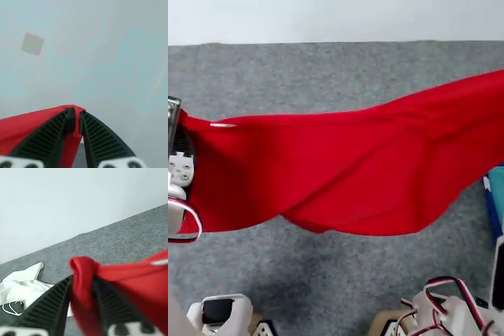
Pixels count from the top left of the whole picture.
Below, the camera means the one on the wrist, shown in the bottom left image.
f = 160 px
<question>Where along the depth axis is the white shirt at x=16, y=286, counting from the camera? Round it. Tell me briefly.</question>
<answer>Roughly 51 centimeters from the viewpoint.</answer>
<question>Compute the depth of the spot at pixel x=18, y=230 in camera coordinates. Round it. Tell me briefly.</question>
<answer>Depth: 56 centimeters.</answer>
<question>How far from the camera would you say the dark garment at x=4, y=316 is? Round it. Answer in a sentence.</question>
<answer>That's 46 centimeters.</answer>
<question>Of the spot at pixel x=84, y=225 and the spot at pixel x=61, y=293, which is a longer way from the camera? Answer in a sentence.</question>
<answer>I'd go with the spot at pixel x=84, y=225.</answer>
<question>what depth is the spot at pixel x=128, y=303 at
Round it. Answer in a sentence.</question>
<answer>It's about 10 centimeters away.</answer>
